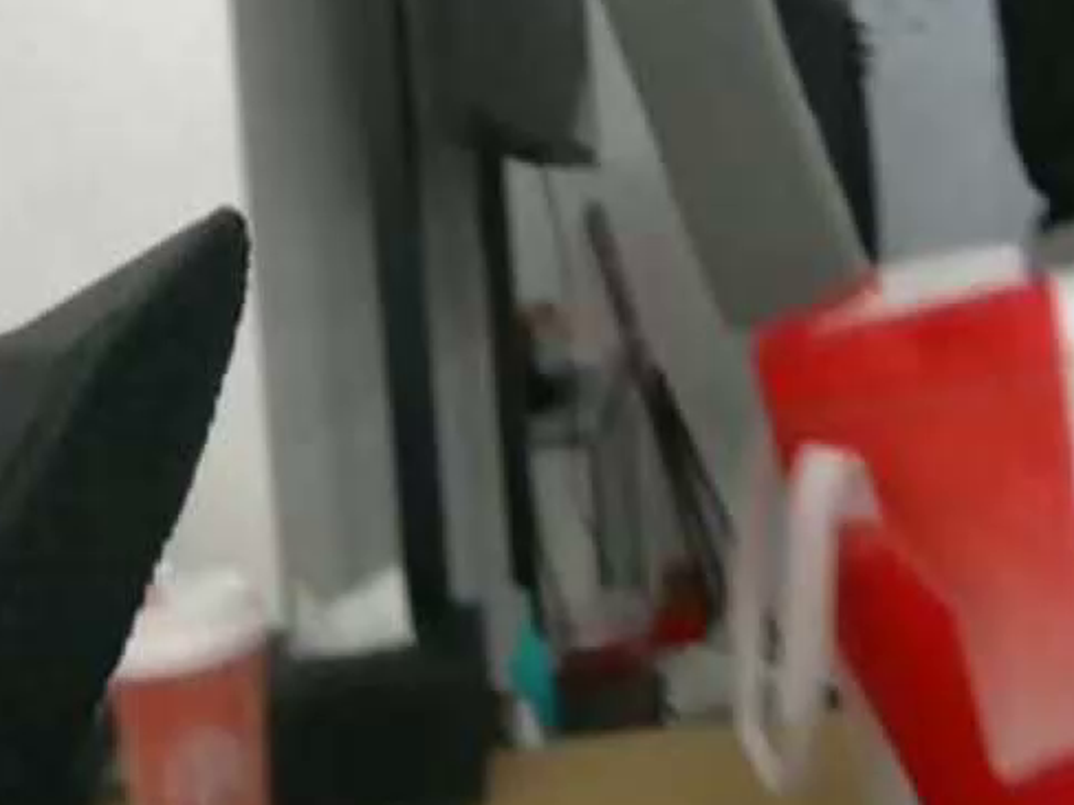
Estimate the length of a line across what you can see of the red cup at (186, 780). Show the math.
Actual size ≈ 7.1 cm
Edge pixels: (128, 782), (266, 779)
Size in the image = √((266 − 128)² + (782 − 779)²) = 138 px
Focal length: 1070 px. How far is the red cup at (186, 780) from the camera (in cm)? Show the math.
Depth = focal length × actual size / size in the image = 1070 × 7.1 / 138 = 55.1 cm
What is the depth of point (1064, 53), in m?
1.094
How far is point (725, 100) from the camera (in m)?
1.890
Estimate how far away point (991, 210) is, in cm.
285.2
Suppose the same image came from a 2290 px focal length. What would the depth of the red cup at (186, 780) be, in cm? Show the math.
Depth = focal length × actual size / size in the image = 2290 × 7.1 / 138 = 117.8 cm
